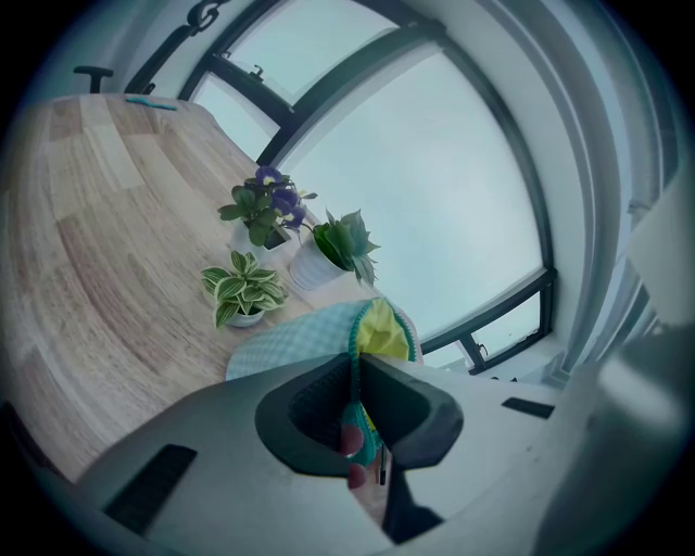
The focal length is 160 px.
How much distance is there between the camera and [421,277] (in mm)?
1015

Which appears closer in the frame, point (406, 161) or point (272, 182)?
point (272, 182)

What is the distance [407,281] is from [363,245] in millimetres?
821

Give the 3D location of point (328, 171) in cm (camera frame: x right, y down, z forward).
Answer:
(-11.6, -54.8, 76.4)

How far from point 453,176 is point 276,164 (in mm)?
920

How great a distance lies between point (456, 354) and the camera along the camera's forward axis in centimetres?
131.8

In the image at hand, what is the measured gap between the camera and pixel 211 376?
12.8 centimetres

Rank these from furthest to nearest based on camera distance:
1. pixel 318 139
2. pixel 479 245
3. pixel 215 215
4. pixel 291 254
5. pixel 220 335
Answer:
pixel 479 245
pixel 318 139
pixel 291 254
pixel 215 215
pixel 220 335

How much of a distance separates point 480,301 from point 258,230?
143.3cm

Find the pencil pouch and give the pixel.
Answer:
(310, 340)

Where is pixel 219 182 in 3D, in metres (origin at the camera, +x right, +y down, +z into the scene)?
(-0.288, -0.206, 0.276)

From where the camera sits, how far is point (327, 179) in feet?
2.581

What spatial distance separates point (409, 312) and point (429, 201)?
2.568 feet

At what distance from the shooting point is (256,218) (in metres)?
0.183

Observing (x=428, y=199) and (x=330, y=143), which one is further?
(x=428, y=199)

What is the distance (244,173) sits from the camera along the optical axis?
36.2 centimetres

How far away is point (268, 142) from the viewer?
0.644 metres

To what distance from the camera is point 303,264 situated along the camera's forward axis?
0.921 ft
